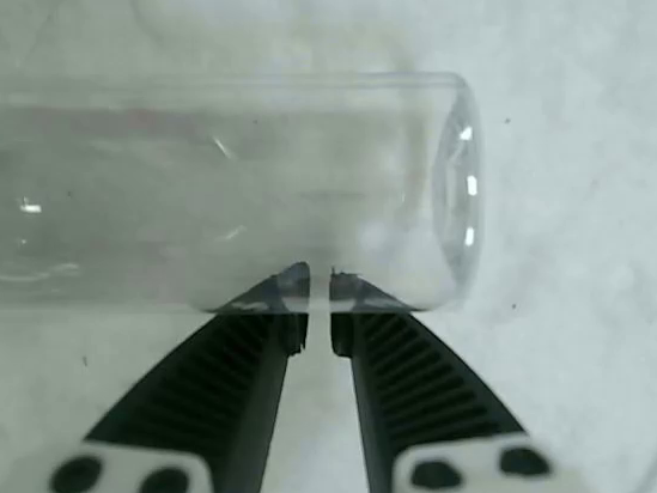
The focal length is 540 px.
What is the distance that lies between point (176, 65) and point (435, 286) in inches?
2.98

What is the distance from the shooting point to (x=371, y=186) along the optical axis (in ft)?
0.395

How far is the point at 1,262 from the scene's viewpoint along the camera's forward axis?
128mm

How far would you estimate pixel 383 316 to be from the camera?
0.389 ft

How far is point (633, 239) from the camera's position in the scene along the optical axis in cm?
12.4

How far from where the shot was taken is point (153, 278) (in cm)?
12.9

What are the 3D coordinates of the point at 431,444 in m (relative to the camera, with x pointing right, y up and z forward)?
(0.016, -0.030, 0.083)

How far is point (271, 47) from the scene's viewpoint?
111 millimetres

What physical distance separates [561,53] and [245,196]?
0.243 feet

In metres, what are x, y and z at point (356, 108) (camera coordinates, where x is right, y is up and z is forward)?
(0.006, 0.030, 0.115)

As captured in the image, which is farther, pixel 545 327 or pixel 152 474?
pixel 545 327

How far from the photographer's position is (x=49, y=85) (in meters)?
0.114

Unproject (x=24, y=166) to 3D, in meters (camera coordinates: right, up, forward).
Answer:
(-0.066, 0.017, 0.120)

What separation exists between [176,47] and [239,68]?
0.013m

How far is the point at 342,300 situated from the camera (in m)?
0.129

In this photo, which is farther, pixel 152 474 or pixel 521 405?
pixel 521 405

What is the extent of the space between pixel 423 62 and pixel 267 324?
0.064 metres

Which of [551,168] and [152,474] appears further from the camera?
[551,168]

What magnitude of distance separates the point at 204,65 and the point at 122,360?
2.97 inches

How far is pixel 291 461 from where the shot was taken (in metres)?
0.147

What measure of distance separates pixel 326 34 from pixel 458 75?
2.9cm
